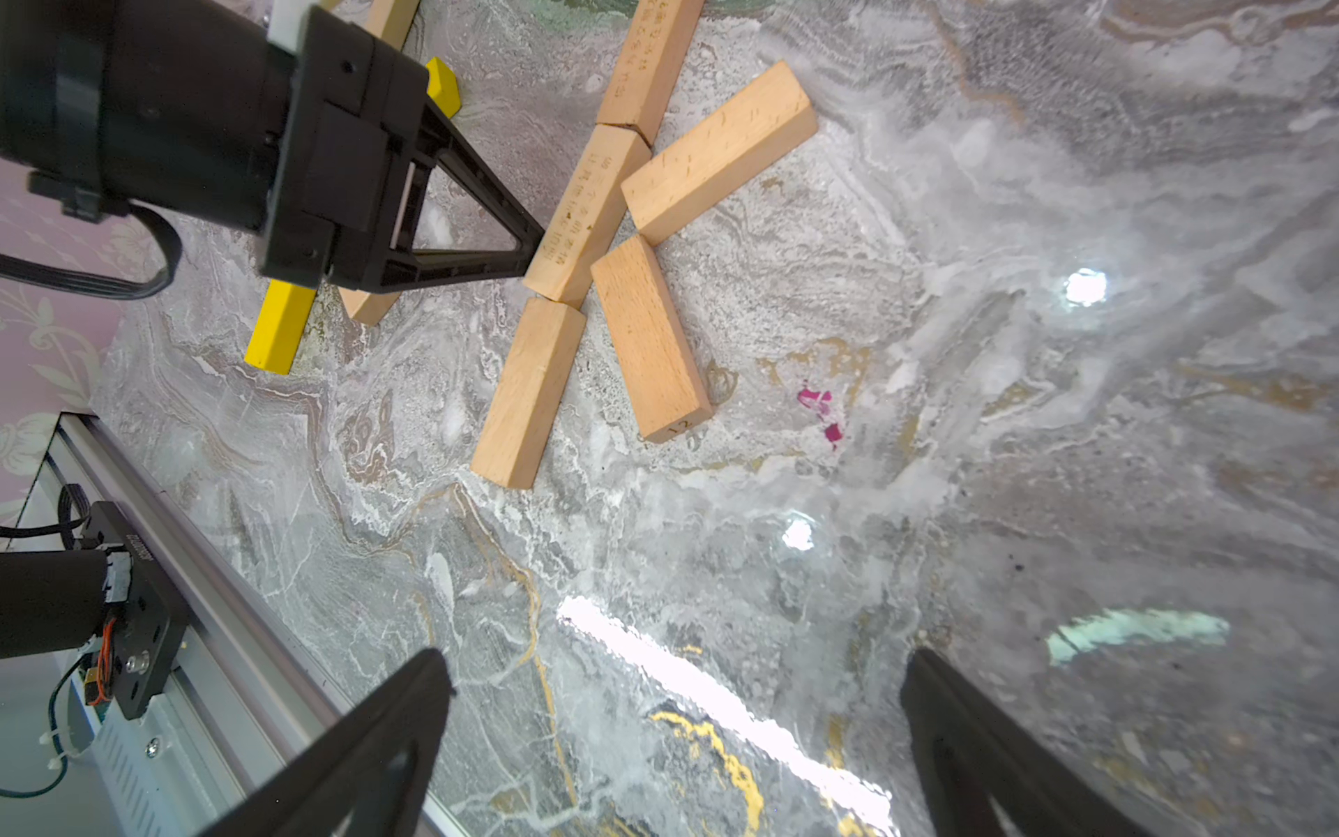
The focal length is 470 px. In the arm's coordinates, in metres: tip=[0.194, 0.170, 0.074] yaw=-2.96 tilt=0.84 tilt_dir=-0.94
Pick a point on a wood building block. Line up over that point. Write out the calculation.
Wood building block: at (537, 367)
Where the gripper would land: (759, 631)
Error right in the image: about -0.087 m
Error up in the image: about 0.092 m
Image right, in the arm's axes = (cos(yaw), sin(yaw)) = (cos(-2.96), sin(-2.96)) = (-0.984, -0.181)
Image up, in the arm's axes = (-sin(yaw), cos(yaw)) = (0.181, -0.984)
Move = error right * image right + error up * image up = -0.087 * (-0.984, -0.181) + 0.092 * (0.181, -0.984) = (0.102, -0.075) m
Target = tip + move = (0.194, 0.170) + (0.102, -0.075) = (0.296, 0.095) m
Distance to move = sqrt(0.102^2 + (-0.075)^2) = 0.127 m
Lined up already (within 0.02 m)? 0.127 >= 0.02, so no
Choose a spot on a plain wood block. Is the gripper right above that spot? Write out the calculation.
Plain wood block: at (662, 27)
Where the gripper would land: (759, 631)
Error right in the image: about -0.027 m
Error up in the image: about 0.227 m
Image right, in the arm's axes = (cos(yaw), sin(yaw)) = (cos(-2.96), sin(-2.96)) = (-0.984, -0.181)
Image up, in the arm's axes = (-sin(yaw), cos(yaw)) = (0.181, -0.984)
Move = error right * image right + error up * image up = -0.027 * (-0.984, -0.181) + 0.227 * (0.181, -0.984) = (0.068, -0.218) m
Target = tip + move = (0.194, 0.170) + (0.068, -0.218) = (0.262, -0.048) m
Distance to move = sqrt(0.068^2 + (-0.218)^2) = 0.228 m
Lined up (within 0.02 m)? 0.228 >= 0.02, so no
